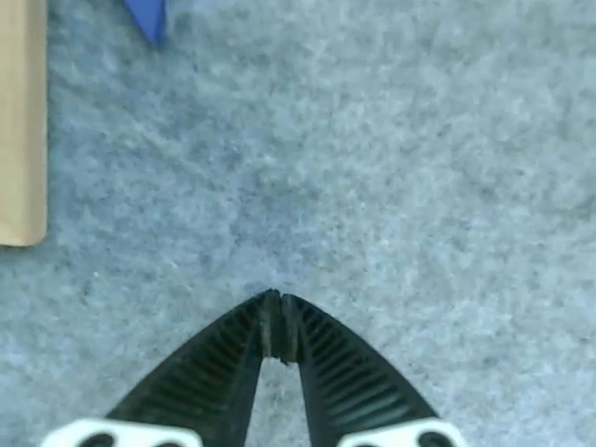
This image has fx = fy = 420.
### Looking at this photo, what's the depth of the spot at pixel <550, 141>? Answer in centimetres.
11.6

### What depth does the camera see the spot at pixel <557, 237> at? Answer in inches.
4.8

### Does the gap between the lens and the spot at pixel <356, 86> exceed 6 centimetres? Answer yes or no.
Yes.

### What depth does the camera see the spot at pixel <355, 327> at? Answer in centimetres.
12.7

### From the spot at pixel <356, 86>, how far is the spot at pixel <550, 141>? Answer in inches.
2.2

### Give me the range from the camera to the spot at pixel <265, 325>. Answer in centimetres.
10.7

